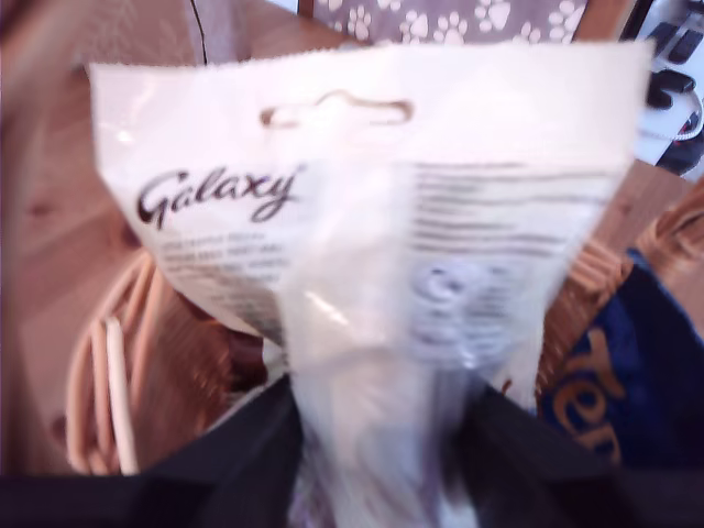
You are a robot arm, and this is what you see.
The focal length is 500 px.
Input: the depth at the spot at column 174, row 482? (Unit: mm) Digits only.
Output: 65
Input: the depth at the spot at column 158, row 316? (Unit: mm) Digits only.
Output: 145
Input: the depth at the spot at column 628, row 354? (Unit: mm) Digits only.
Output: 148
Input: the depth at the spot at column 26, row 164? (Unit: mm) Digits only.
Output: 364
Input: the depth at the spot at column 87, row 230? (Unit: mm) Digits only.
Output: 324
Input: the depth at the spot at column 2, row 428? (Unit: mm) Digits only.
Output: 239
